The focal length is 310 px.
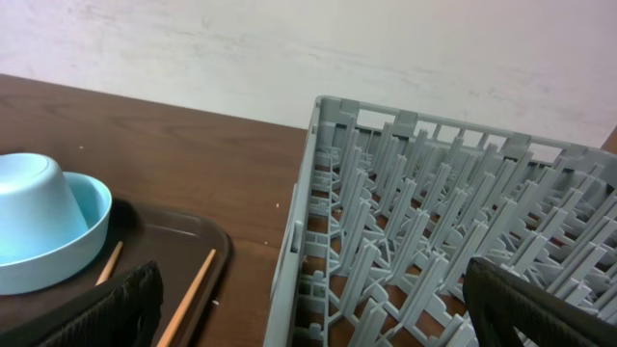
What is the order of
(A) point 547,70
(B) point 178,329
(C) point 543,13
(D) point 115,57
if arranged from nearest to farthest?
1. (B) point 178,329
2. (C) point 543,13
3. (A) point 547,70
4. (D) point 115,57

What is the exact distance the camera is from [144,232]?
317mm

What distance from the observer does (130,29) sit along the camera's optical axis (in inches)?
21.74

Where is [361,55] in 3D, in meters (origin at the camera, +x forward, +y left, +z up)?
(0.545, -0.097, 0.204)

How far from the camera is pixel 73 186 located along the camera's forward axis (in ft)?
0.964

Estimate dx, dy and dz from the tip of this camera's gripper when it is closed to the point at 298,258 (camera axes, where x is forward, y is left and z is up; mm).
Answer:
(100, 4, -19)

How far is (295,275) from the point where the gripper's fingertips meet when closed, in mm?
90

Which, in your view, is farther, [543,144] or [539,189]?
[543,144]

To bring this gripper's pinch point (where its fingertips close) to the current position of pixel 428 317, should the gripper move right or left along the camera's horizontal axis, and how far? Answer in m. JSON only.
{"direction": "right", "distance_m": 0.112}

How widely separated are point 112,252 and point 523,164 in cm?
51.2

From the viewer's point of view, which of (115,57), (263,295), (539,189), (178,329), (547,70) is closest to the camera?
(178,329)

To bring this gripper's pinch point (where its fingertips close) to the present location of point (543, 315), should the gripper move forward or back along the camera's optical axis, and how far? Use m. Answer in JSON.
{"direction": "back", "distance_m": 0.030}

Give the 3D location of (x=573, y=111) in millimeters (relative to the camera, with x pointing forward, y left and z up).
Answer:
(563, -486, 111)

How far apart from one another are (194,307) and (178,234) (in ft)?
0.297

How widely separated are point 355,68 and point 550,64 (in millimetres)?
331

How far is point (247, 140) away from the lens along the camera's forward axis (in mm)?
538

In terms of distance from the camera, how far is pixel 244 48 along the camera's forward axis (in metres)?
0.554

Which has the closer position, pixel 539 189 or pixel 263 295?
pixel 263 295

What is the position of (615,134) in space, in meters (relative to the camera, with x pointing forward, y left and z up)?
(0.574, -0.573, 0.070)

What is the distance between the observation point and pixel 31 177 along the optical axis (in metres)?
0.229

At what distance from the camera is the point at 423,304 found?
253mm

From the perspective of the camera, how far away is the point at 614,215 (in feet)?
1.195

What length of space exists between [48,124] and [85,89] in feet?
0.552

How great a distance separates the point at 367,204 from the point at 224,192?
0.202 m

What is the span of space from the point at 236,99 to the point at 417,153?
34.5 centimetres

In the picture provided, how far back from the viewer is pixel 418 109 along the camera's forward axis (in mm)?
582

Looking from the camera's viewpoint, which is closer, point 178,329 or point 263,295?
point 178,329
